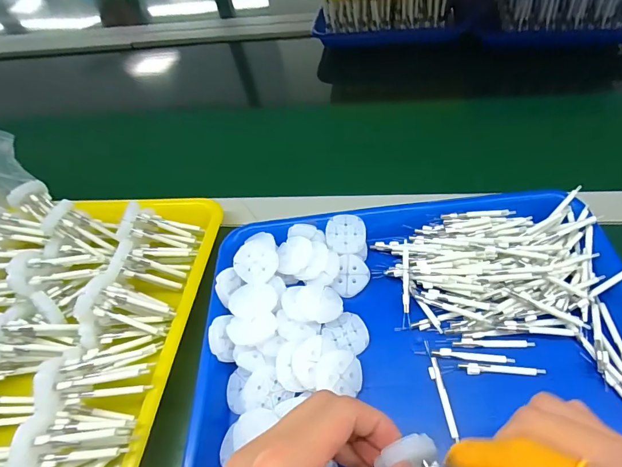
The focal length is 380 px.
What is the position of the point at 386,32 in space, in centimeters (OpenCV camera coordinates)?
(11.6, -30.6, 57.4)

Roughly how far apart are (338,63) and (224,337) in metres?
0.507

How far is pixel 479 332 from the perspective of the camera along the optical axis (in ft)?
0.927

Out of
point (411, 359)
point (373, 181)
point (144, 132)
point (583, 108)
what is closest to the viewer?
point (411, 359)

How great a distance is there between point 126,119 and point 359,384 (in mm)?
1035

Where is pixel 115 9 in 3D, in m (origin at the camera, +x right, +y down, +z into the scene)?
(-0.741, -0.858, 1.541)

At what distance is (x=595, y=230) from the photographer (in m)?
0.297

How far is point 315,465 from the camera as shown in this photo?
163 millimetres

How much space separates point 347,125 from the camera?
87.6 centimetres

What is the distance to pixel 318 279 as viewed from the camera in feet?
1.037

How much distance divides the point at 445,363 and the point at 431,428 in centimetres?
4.6

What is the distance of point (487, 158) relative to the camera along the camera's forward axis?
0.791 meters

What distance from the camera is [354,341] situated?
293 millimetres

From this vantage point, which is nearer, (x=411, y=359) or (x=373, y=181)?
(x=411, y=359)

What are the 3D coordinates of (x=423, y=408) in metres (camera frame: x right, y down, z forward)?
(0.080, 0.124, 0.262)

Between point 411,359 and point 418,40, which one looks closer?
point 411,359

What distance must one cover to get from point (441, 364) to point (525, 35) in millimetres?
510

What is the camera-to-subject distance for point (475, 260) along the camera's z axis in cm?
29.7

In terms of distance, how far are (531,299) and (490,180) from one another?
60.5 cm

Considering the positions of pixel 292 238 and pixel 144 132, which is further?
pixel 144 132

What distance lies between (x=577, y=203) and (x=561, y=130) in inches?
17.47

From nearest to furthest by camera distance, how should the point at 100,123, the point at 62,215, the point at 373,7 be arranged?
the point at 62,215 → the point at 373,7 → the point at 100,123

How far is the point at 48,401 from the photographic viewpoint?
261mm
